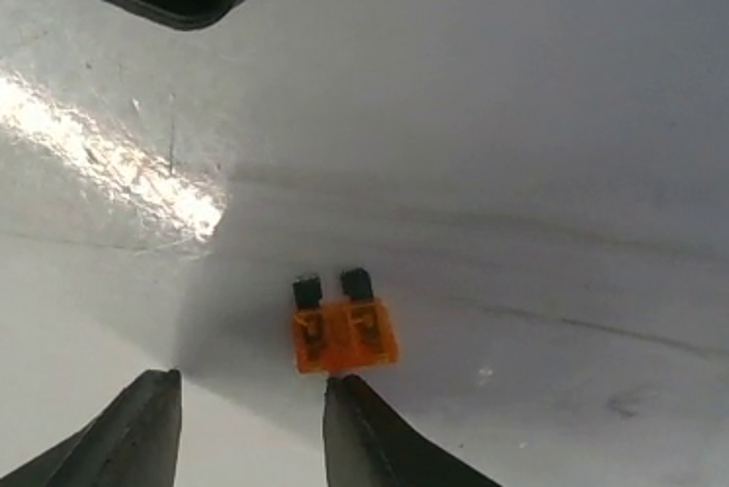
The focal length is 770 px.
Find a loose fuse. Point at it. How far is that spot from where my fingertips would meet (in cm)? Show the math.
Where the fingertips would meet: pixel (236, 390), depth ≈ 14.9 cm
Loose fuse: pixel (341, 337), depth ≈ 14.1 cm
Ahead = object depth − fingertip depth = 14.1 − 14.9 = -0.8 cm
Right of the fingertips ≈ 1.9 cm
Down from the fingertips ≈ -1.1 cm
Distance = √(ahead² + right² + down²) = √((-0.8)² + 1.9² + (-1.1)²) = 2.3 cm
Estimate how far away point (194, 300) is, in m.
0.15
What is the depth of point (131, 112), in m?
0.13
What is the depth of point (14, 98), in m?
0.14
